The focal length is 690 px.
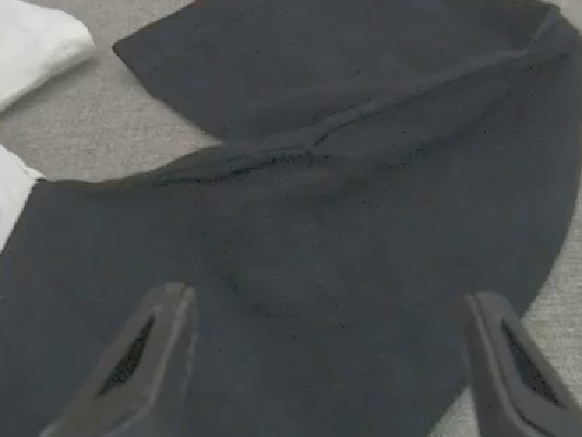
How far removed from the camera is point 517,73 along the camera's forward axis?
22.8 cm

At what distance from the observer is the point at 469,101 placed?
0.222 meters

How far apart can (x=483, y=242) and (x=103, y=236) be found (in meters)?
0.113

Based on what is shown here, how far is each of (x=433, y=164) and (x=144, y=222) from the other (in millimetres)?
91

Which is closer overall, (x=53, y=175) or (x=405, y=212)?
(x=405, y=212)

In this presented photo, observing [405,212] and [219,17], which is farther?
[219,17]

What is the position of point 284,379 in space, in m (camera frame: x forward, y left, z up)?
(0.182, 0.002, -0.043)

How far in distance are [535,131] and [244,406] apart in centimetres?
12.4

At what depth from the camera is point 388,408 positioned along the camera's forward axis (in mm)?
175

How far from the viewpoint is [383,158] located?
21.2 cm

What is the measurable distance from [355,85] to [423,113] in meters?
0.027

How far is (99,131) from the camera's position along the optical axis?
10.21 inches

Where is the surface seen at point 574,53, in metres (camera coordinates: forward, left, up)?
(0.235, -0.097, 0.056)

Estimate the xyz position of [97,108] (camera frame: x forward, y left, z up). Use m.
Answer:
(0.268, 0.075, 0.042)

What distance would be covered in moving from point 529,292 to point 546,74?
3.23 inches

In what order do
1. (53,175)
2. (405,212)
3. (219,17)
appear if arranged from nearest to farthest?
(405,212) → (53,175) → (219,17)

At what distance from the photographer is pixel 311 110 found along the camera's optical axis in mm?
230

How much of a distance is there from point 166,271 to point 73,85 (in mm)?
116

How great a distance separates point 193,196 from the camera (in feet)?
0.701

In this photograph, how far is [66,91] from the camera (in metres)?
0.279

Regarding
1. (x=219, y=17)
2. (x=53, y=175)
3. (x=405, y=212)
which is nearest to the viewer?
(x=405, y=212)

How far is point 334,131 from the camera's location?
21.7 centimetres
